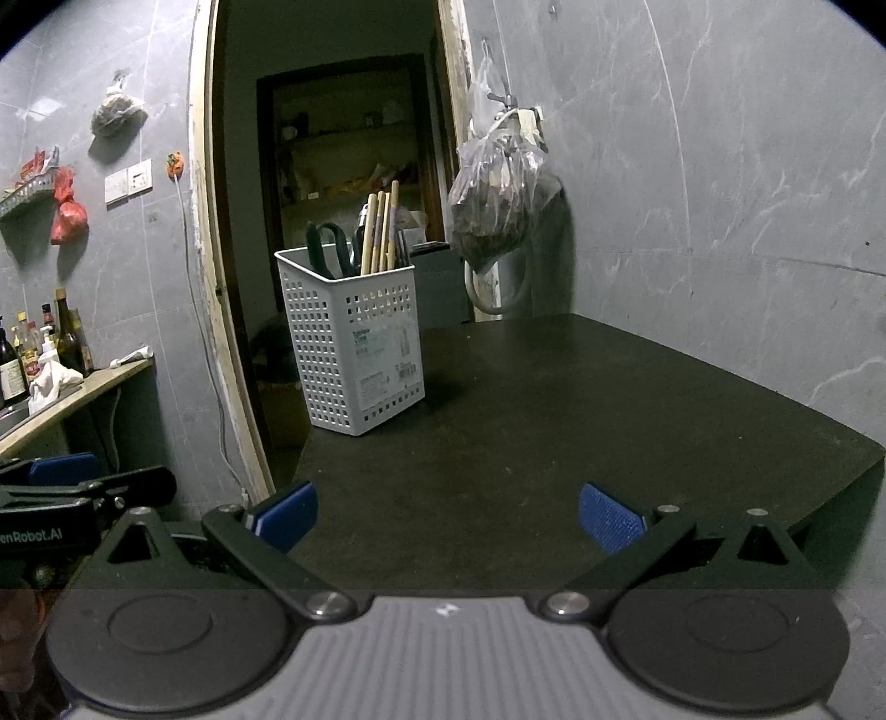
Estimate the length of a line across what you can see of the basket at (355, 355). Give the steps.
Actual span ≈ 12.4 cm
Opposite edges: (293, 348), (419, 325)
Span in pixels = √((419 - 293)² + (348 - 325)²) = 128 px
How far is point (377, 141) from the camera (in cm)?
192.5
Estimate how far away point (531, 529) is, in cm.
22.1
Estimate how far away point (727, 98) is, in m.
0.29
